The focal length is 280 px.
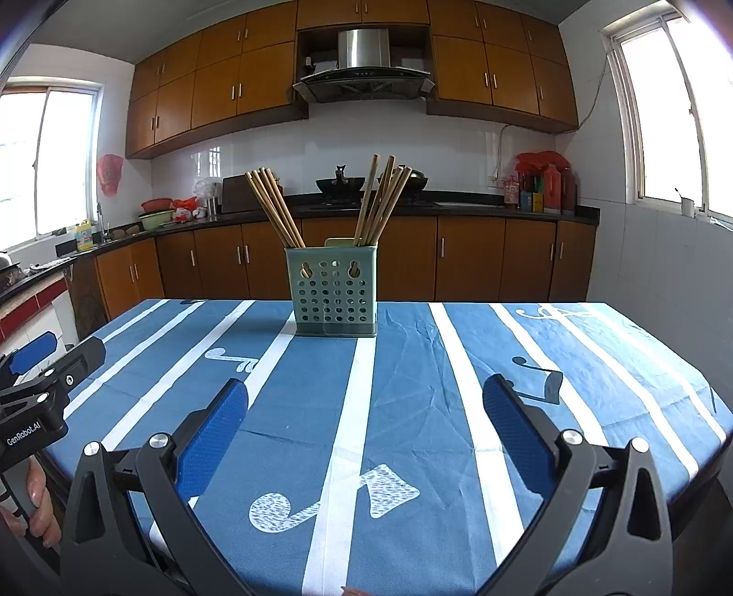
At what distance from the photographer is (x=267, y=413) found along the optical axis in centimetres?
26.7

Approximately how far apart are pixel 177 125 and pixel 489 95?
215.7 cm

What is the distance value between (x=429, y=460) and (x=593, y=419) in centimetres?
19.8

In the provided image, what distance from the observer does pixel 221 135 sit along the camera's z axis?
1.76 m

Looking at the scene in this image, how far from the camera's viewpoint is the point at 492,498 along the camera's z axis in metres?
0.17

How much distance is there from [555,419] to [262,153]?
2254 millimetres

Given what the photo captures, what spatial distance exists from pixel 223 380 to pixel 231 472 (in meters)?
0.15

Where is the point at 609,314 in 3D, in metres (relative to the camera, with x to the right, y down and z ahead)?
(0.553, 0.037, 0.466)

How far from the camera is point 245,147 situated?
6.009 feet

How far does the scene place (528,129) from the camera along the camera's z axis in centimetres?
165.3

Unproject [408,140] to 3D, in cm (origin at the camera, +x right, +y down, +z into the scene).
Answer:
(30.0, -111.4, 177.8)

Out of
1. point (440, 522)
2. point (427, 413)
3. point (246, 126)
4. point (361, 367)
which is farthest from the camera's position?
point (246, 126)

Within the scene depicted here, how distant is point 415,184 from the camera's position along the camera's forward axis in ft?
5.14

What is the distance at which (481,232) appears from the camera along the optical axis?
1.44m

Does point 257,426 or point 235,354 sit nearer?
point 257,426

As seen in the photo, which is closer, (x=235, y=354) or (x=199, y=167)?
(x=235, y=354)

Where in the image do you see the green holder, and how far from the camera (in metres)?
[332, 294], 0.403 metres

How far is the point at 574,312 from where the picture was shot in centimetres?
48.3
